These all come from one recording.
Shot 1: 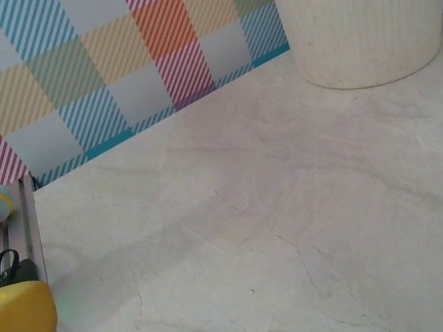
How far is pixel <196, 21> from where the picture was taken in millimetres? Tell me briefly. 683 mm.
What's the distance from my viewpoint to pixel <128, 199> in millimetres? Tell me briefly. Roughly 533 mm from the viewpoint.
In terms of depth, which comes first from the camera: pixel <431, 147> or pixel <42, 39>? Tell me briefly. Pixel <431, 147>, it seems.
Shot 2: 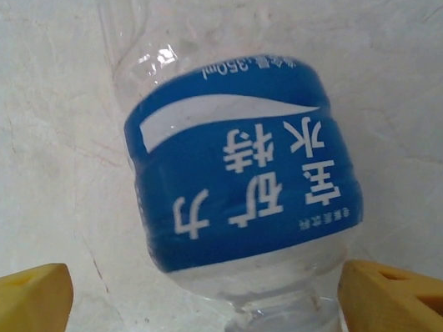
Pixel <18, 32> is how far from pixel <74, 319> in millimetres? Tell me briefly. Estimated: 174 mm.
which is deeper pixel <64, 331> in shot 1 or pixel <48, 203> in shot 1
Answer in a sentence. Pixel <48, 203> in shot 1 is the farther one.
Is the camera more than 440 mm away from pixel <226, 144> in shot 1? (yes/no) yes
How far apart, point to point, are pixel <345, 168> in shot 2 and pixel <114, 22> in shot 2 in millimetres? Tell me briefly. About 148 mm apart.
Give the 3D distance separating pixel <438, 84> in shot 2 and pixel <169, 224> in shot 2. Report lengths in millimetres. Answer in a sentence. They're about 104 mm apart.
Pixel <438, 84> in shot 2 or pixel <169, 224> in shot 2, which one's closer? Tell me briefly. Pixel <169, 224> in shot 2.
